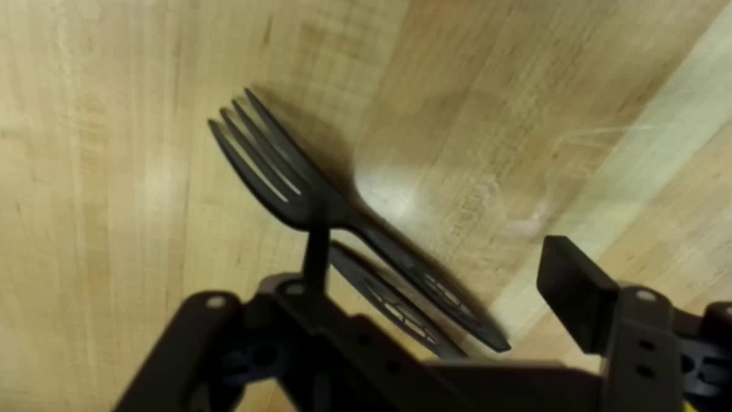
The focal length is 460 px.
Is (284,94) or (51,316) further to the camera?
(51,316)

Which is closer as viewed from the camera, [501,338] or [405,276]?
[405,276]

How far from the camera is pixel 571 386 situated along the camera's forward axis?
8.9 centimetres

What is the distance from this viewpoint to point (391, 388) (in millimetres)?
78

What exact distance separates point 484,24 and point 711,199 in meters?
0.111

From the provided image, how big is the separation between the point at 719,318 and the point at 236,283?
15.9 centimetres

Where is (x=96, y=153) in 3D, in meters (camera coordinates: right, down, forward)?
(-0.087, -0.017, 0.146)

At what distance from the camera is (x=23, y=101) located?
13.3cm

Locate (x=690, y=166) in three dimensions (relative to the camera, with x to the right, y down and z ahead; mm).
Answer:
(109, -13, 155)

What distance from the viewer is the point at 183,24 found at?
0.394ft

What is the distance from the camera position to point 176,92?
133 mm

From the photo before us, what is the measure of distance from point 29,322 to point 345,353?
0.189 metres

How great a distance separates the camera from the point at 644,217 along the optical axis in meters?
0.170

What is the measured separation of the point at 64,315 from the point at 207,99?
13.6cm

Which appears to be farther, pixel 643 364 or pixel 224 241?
pixel 224 241

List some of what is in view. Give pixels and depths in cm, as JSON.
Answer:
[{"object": "wood-grained table", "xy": [115, 228], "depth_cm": 16.7}]

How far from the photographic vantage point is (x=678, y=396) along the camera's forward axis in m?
0.079

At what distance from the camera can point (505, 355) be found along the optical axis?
23.1cm
